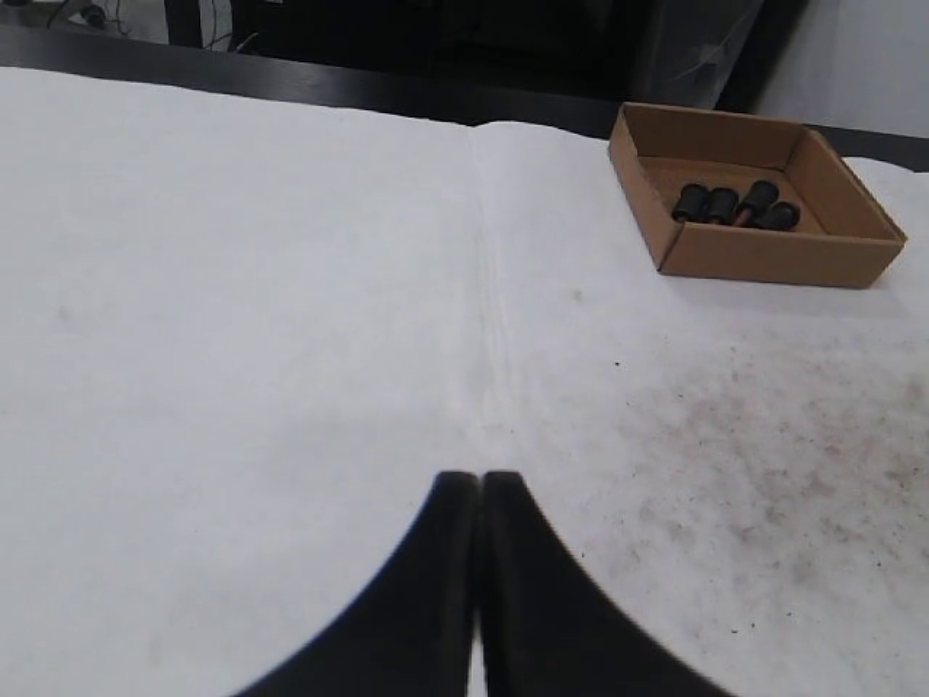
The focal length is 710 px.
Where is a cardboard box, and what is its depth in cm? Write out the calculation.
Position in the image: (846, 240)
Edges: (623, 186), (883, 211)
Span in pixels = sqrt((883 - 623)**2 + (211 - 186)**2) = 261 px
True span ~ 17.5 cm
Distance from the camera = focal length * true span / span in pixels = 710 * 17.5 / 261 = 47.6 cm
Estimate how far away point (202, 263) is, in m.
0.387
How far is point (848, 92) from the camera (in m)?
1.241
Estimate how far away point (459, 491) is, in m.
0.104
